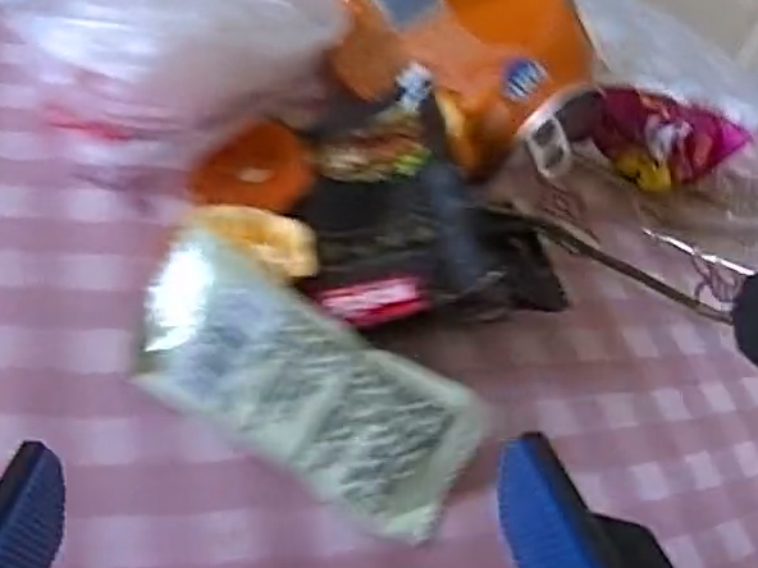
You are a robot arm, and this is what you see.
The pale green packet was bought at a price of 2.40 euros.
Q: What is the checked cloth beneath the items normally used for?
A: It is normally used to cover and protect a table.
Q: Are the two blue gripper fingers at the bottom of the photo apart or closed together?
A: The two gripper fingers are apart.
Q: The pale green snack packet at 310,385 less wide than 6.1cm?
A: Yes.
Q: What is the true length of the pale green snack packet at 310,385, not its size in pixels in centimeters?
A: 8.7cm.
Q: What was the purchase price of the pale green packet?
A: The purchase price of the pale green packet was 2.40 euros.
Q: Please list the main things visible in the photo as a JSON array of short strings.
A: ["pale green packet", "black packet with a red label", "pink packet", "orange items", "clear plastic", "checked tablecloth", "blue and black gripper fingers"]
